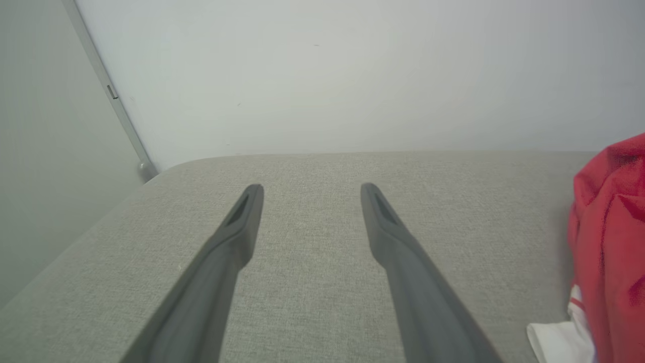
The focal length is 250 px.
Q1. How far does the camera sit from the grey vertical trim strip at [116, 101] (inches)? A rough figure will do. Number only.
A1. 27

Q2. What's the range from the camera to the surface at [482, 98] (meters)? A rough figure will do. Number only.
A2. 0.54

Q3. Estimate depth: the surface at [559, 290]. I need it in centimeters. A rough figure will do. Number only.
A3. 19

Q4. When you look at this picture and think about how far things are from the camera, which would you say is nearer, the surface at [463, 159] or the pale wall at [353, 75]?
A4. surface at [463, 159]

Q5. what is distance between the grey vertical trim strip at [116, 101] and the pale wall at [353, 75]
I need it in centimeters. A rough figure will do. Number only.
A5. 68

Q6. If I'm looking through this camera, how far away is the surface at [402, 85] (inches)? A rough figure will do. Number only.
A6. 22

